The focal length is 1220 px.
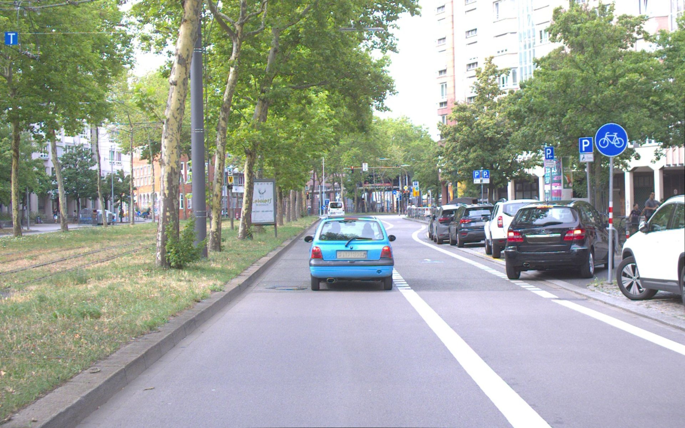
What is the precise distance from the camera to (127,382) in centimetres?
1004

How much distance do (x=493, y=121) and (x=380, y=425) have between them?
198 ft

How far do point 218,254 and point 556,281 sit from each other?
9.68 metres

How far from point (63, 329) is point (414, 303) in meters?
7.78

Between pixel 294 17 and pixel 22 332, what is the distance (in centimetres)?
3158

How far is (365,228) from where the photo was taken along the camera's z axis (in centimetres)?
2218

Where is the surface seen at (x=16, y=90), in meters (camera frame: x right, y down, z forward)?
(-15.02, -5.49, 56.71)

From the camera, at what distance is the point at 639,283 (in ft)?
62.7

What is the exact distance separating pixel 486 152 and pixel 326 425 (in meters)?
60.6

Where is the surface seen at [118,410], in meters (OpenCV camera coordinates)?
(-1.64, 1.48, 9.04)

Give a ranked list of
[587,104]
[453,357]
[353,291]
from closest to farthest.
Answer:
[453,357] < [353,291] < [587,104]

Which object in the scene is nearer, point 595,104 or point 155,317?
point 155,317

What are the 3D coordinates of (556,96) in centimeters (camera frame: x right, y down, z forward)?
(639, -331, 3608)

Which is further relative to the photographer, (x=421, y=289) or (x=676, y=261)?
(x=421, y=289)

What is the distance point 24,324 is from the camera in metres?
14.0

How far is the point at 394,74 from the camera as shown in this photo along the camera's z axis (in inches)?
2163

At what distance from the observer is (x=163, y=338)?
12764 mm

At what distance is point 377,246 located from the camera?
2214 centimetres

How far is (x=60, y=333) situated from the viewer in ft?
42.0

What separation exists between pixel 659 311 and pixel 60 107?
162ft

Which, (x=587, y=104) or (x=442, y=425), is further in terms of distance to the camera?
(x=587, y=104)

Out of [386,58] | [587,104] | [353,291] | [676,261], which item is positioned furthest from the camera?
[386,58]

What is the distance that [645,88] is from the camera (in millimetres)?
40673
